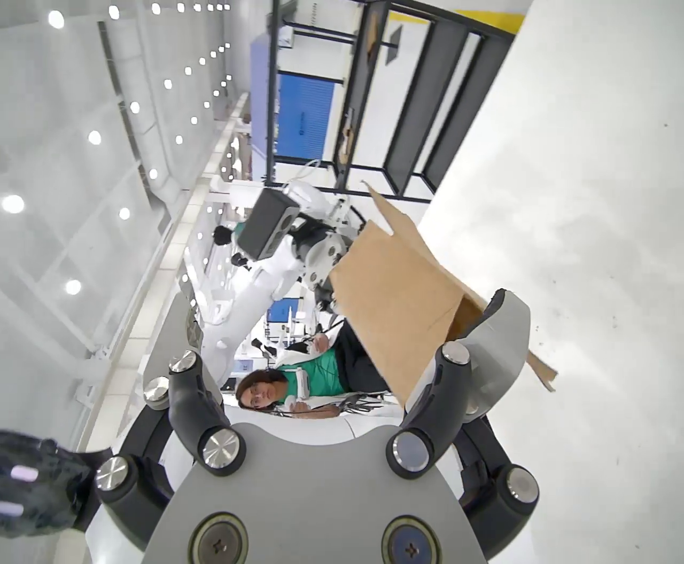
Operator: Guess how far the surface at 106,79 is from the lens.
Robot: approximately 129.7 in
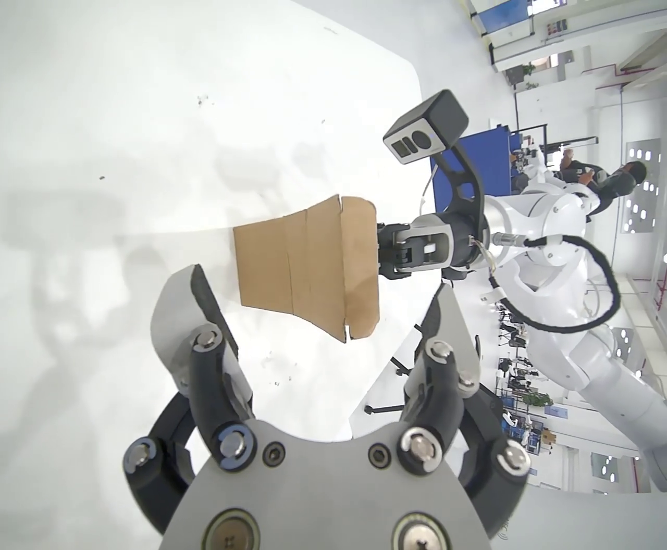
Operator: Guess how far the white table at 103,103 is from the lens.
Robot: approximately 6.5 in
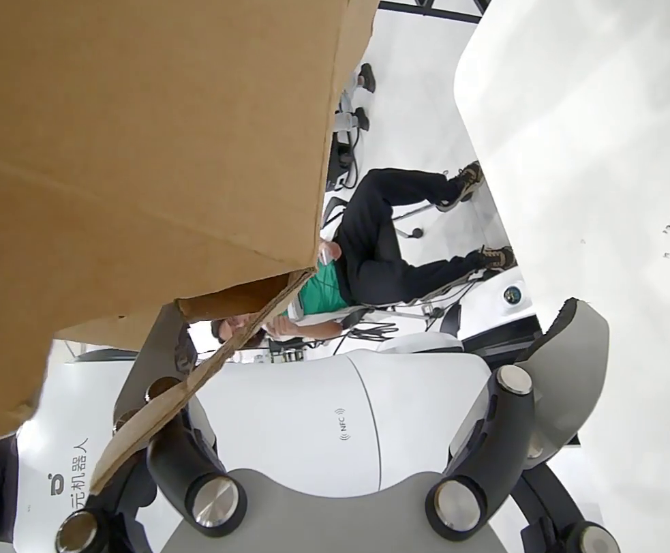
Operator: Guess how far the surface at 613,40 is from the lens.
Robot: approximately 9.7 in
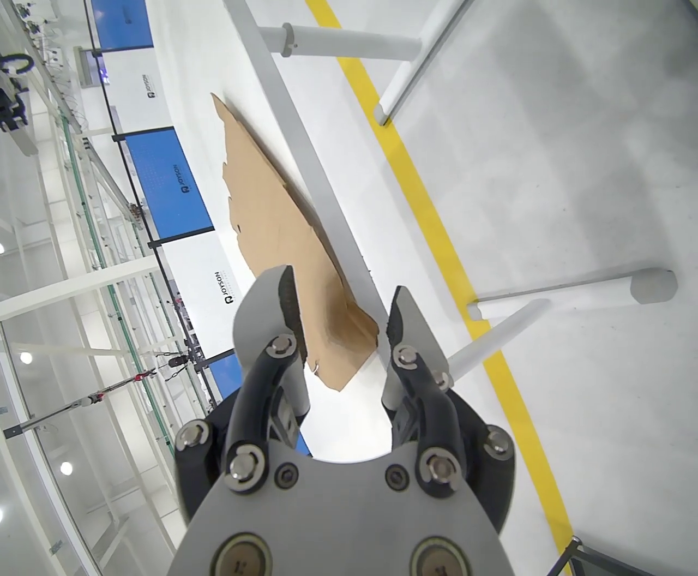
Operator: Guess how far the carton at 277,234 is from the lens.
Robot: approximately 7.2 in
